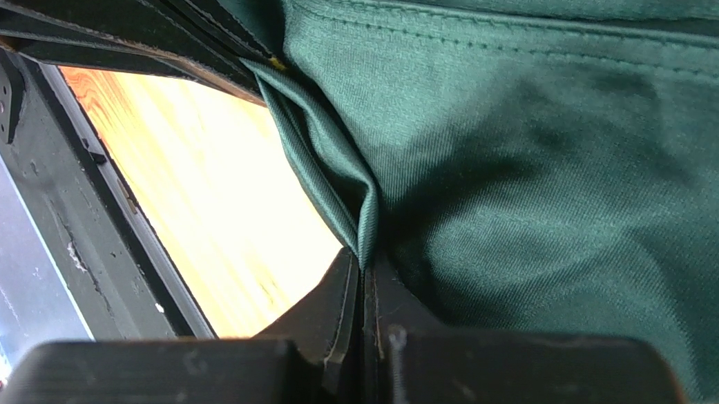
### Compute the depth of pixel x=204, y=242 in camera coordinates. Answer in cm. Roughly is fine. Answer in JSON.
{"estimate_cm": 23}

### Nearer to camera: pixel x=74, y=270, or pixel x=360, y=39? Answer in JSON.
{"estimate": "pixel x=360, y=39"}

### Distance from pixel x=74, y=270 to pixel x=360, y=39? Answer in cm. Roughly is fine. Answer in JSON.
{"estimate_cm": 32}

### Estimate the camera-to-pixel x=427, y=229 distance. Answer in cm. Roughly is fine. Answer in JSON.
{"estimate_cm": 14}

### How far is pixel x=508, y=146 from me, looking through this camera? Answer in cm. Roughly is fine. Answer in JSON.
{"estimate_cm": 12}

